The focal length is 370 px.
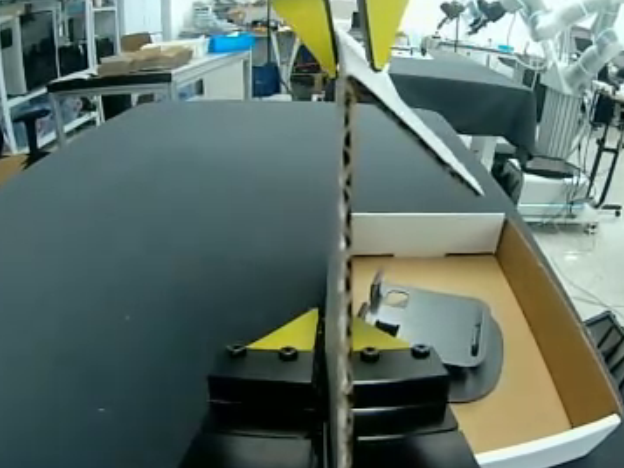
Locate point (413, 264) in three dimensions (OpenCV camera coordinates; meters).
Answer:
(0.084, 0.027, 0.299)

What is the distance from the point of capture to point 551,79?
154.7 centimetres

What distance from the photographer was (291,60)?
12.838ft

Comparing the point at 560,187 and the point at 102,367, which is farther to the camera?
the point at 560,187

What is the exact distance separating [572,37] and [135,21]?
154.63 inches

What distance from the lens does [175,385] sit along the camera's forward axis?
0.665ft

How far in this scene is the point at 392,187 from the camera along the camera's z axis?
0.417 m

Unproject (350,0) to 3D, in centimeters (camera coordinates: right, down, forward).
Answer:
(45.9, -285.6, 386.5)

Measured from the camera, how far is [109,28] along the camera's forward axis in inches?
113.59

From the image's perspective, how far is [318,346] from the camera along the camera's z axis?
0.304 ft

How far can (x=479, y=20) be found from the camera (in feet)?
3.961

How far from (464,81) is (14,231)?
1.225 m

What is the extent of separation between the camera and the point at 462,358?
0.200m

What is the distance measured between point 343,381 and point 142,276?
258 mm

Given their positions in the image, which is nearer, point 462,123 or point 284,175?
point 284,175

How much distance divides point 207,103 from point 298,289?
60.2cm

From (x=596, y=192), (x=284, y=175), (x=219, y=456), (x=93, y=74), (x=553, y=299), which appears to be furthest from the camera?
(x=596, y=192)

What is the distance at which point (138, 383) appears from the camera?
7.88 inches

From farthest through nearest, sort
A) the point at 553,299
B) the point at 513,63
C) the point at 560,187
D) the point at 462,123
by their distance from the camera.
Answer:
1. the point at 513,63
2. the point at 560,187
3. the point at 462,123
4. the point at 553,299

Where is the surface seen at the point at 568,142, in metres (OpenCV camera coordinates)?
(1.394, -0.453, 1.601)

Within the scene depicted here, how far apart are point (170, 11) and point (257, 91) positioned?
1.524m

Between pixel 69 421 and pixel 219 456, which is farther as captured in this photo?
pixel 69 421

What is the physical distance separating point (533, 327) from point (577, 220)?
1.811m
